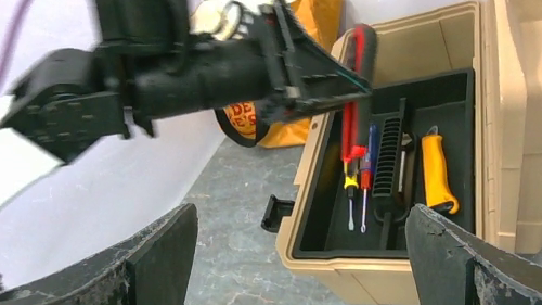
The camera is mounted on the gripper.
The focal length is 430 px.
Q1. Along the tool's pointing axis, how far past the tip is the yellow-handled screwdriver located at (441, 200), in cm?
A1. 19.5 cm

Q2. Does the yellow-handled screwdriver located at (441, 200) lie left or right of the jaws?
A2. Right

